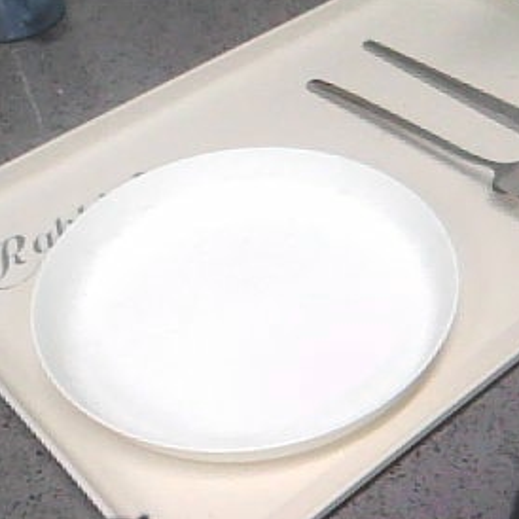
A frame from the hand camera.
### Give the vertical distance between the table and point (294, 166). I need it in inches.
Roughly 0.7 in

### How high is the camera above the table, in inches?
Roughly 11.8 in

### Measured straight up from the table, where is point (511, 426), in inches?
Roughly 0.0 in

